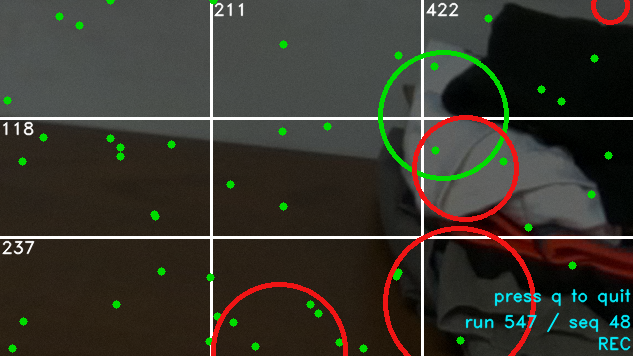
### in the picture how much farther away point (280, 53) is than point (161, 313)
19 centimeters

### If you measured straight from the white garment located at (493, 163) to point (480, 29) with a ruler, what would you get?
24 centimeters

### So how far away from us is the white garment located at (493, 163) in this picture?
37 centimeters

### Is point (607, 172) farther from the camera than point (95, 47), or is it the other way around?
Point (95, 47)

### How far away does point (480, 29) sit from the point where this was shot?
57 centimeters

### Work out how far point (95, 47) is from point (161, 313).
29 centimeters

